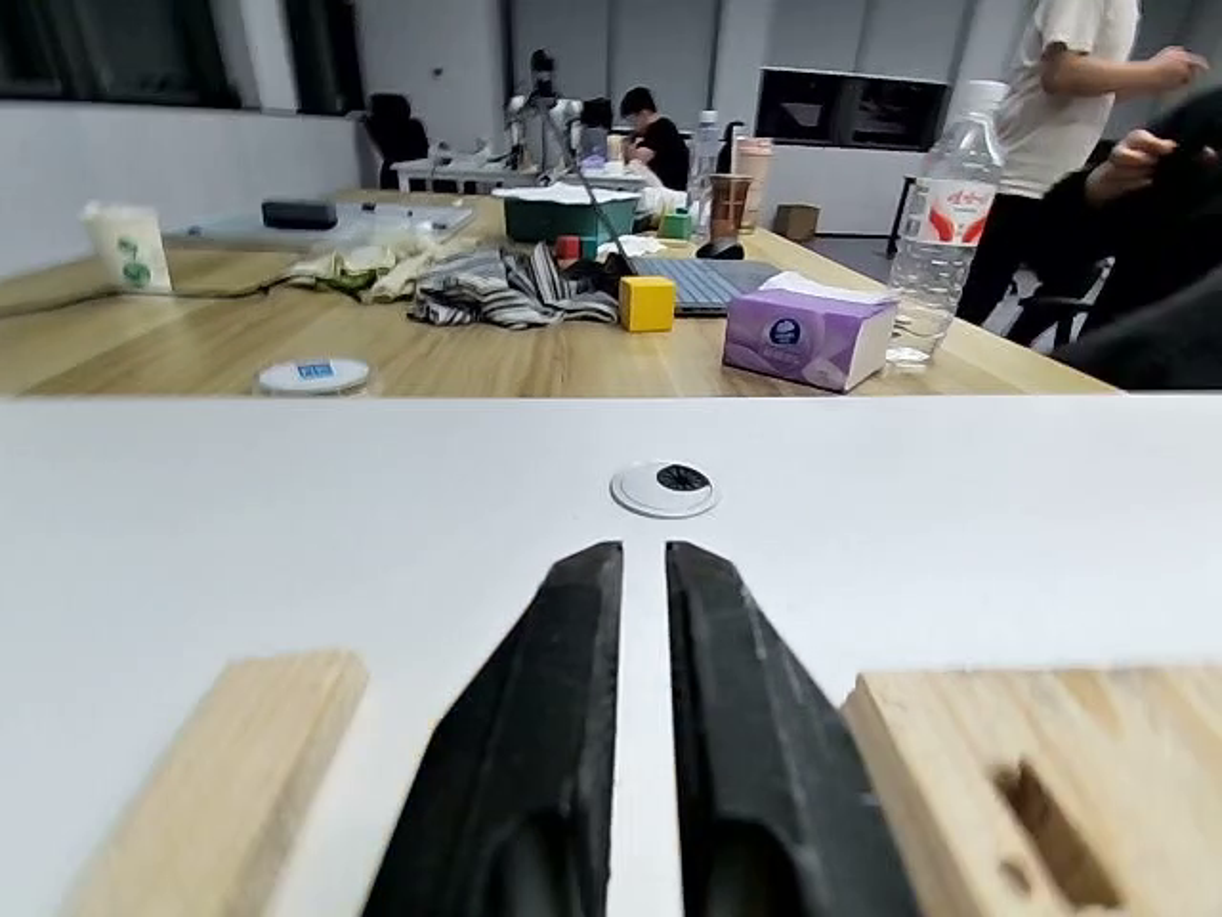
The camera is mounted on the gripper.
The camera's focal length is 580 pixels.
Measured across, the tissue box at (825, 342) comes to 0.07 meters.
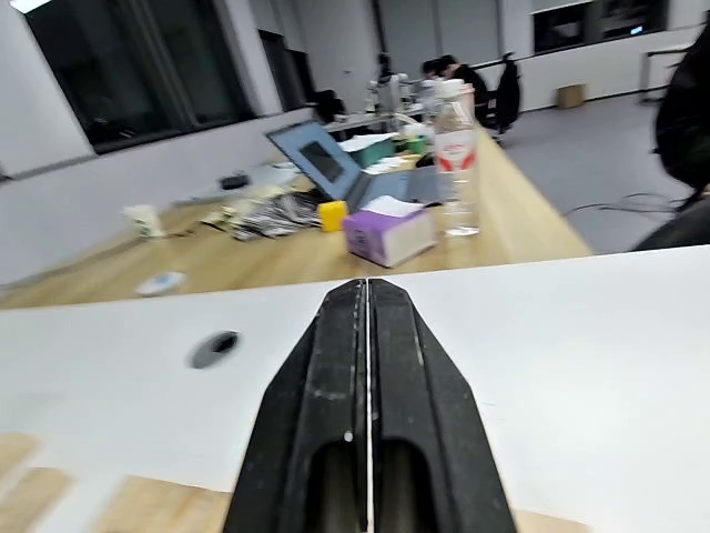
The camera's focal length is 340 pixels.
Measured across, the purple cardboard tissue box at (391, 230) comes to 0.14 meters.
